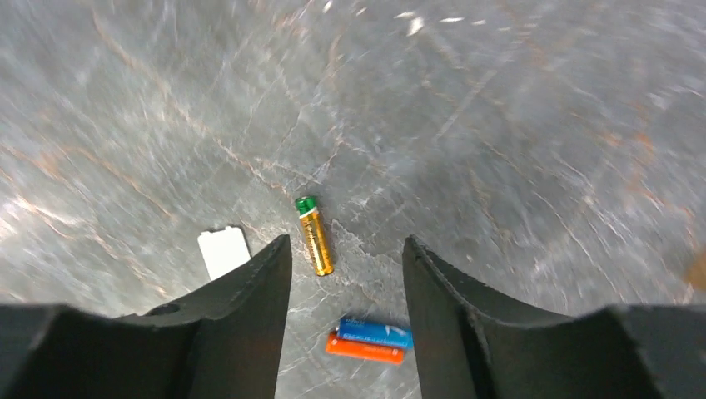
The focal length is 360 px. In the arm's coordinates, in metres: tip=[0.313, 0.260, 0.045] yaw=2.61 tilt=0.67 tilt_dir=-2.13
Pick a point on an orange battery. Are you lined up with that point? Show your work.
Orange battery: at (339, 347)
Where the gripper would land if it went straight down: (346, 215)
Offset right in the image ≈ -0.005 m
Offset up in the image ≈ -0.073 m
Image right, in the arm's axes = (cos(yaw), sin(yaw)) = (cos(2.61), sin(2.61)) = (-0.862, 0.507)
Image up, in the arm's axes = (-sin(yaw), cos(yaw)) = (-0.507, -0.862)
Move = offset right · image right + offset up · image up = -0.005 · (-0.862, 0.507) + (-0.073) · (-0.507, -0.862) = (0.041, 0.060) m
Goal = tip + move = (0.313, 0.260) + (0.041, 0.060) = (0.354, 0.320) m
Length of the move = √(0.041² + 0.060²) = 0.073 m
Lined up (within 0.02 m)? 0.073 ≥ 0.02, so no
